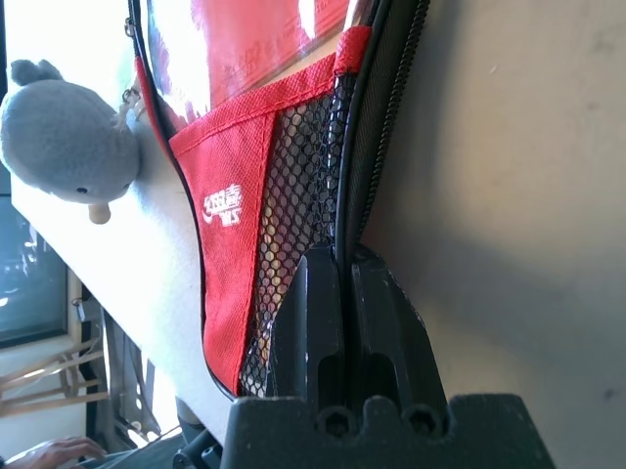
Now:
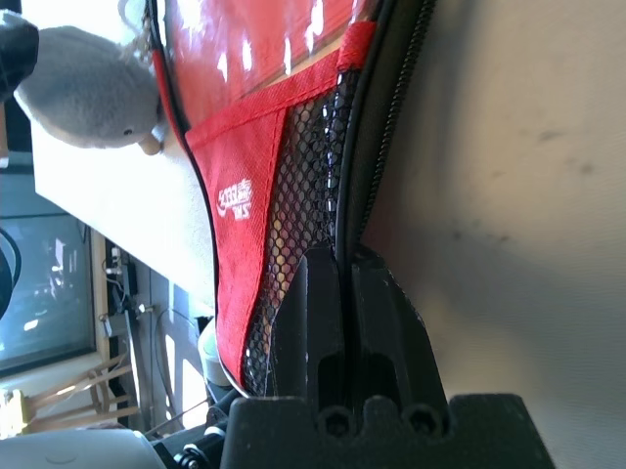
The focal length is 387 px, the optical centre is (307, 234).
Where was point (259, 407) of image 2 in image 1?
on the gripper
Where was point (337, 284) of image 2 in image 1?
on the gripper
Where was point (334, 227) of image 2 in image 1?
on the gripper
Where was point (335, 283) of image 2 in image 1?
on the gripper
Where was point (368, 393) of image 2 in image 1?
on the gripper
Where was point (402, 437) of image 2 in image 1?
on the gripper
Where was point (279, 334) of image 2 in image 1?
on the gripper
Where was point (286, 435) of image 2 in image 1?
on the gripper
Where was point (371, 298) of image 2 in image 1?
on the gripper
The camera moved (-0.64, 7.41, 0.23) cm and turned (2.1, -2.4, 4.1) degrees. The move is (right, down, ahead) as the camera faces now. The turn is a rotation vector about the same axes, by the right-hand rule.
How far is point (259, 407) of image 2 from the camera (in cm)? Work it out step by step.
Match in image 1: it moves with the camera, so can't triangulate
Depth by eye ~ 6.0 cm
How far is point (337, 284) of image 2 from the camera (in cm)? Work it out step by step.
Match in image 1: it moves with the camera, so can't triangulate
Depth by eye ~ 10.2 cm
